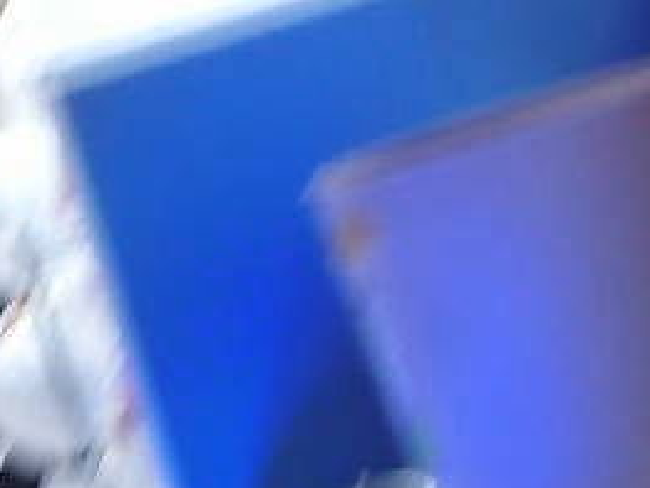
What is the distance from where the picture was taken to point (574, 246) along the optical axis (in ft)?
1.694

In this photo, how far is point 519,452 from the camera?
543mm

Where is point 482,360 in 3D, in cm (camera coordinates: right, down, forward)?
(7.3, 5.4, 53.5)

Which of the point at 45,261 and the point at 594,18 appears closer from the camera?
the point at 594,18

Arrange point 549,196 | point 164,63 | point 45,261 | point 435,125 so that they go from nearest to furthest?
point 549,196 < point 164,63 < point 435,125 < point 45,261

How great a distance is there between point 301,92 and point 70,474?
114.4 cm

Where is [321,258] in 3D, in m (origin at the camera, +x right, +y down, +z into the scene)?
(-0.003, 0.012, 0.919)

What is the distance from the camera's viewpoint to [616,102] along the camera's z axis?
0.514m

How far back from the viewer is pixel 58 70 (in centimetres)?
84.0

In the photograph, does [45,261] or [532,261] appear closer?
[532,261]

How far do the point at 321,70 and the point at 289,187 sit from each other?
0.099m

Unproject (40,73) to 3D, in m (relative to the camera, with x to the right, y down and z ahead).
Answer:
(-0.215, -0.130, 0.837)

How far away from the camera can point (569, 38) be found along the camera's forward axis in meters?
0.995

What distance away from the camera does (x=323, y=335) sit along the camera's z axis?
0.920m

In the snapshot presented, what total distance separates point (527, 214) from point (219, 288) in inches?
16.46

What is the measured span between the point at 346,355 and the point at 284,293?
0.241ft

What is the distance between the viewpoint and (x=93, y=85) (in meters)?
0.852

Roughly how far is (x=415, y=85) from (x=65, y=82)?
0.957 ft

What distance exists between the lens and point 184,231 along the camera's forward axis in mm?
879

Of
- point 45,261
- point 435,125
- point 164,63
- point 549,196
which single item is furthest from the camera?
point 45,261

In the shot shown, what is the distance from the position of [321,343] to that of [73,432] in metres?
1.006

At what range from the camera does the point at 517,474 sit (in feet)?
1.797
